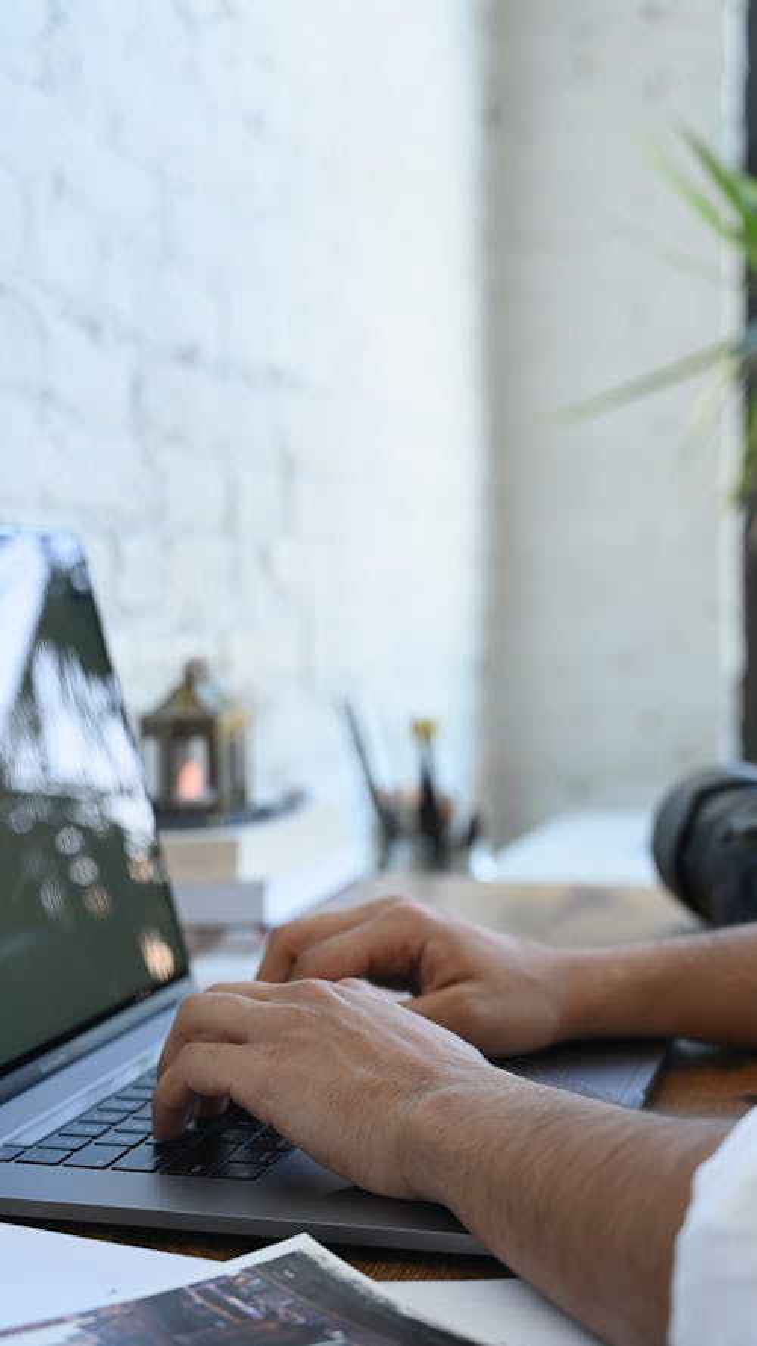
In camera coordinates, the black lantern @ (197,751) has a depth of 1.9 meters.
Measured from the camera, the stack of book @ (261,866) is 1.8 meters away.
